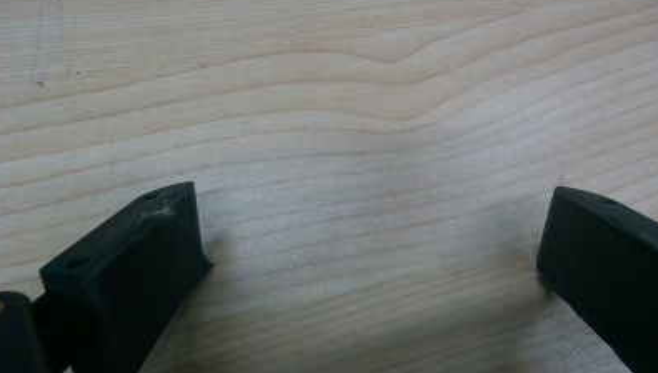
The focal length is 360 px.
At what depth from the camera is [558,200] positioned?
77 mm

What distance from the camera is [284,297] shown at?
0.094 meters

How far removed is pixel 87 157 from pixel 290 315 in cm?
8.0

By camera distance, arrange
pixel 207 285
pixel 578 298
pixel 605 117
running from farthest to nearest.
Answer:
pixel 605 117
pixel 207 285
pixel 578 298

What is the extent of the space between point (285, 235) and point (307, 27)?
0.266ft

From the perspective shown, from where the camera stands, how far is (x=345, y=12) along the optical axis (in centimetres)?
13.9

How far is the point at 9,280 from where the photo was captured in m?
0.096

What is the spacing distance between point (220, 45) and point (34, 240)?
0.084 m

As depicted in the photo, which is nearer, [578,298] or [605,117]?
[578,298]

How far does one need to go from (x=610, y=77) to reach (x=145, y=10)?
17.2cm

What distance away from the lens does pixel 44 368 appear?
1.91 inches

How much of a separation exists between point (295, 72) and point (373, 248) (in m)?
0.067

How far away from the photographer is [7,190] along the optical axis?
108 mm

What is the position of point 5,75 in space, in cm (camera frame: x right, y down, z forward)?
(-11.1, -3.8, 12.6)

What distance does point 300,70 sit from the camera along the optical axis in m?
0.126

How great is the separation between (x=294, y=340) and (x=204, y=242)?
3.6cm

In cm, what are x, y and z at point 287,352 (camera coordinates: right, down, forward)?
(-1.0, 4.1, 8.8)

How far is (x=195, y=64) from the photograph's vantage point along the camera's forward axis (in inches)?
5.04

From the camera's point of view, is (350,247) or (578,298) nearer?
(578,298)

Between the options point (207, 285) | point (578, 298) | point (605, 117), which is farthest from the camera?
point (605, 117)

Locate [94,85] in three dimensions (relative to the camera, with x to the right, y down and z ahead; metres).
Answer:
(-0.080, -0.034, 0.124)

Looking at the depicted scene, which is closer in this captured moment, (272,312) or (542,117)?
(272,312)

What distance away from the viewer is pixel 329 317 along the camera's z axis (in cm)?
9.1
